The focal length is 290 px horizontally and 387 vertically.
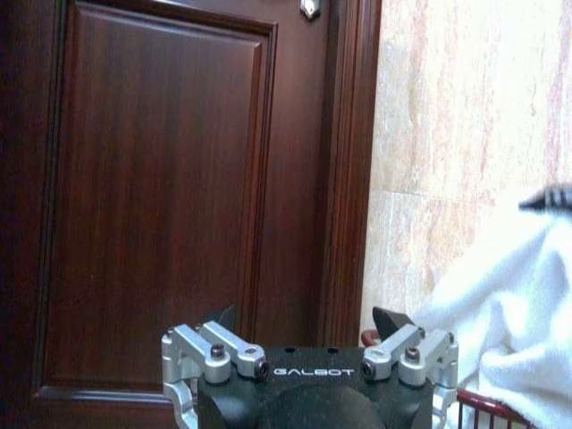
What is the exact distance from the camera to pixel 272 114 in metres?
0.64

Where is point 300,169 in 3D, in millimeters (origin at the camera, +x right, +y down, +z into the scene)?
(20, -81, 647)

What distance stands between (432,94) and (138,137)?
608 millimetres

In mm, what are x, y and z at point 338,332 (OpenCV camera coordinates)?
(86, 158, 534)

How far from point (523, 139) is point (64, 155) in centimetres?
95.0

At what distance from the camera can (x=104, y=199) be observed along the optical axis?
0.59 m

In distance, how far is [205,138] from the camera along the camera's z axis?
0.62 metres

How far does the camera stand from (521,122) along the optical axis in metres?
0.61

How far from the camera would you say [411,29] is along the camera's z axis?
0.58 meters

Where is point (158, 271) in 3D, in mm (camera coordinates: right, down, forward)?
(-280, 84, 605)

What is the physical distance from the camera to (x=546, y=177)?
0.62 meters

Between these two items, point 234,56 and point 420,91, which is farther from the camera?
point 234,56

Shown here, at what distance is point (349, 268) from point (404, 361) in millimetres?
421

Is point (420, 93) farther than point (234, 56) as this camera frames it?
No

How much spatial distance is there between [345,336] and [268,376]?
0.43 m

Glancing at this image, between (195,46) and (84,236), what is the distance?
0.38 m

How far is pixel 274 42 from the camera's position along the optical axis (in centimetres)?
64.2

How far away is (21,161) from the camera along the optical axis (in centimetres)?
56.9

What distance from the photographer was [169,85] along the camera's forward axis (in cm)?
61.0

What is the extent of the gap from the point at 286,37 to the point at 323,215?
0.32 metres
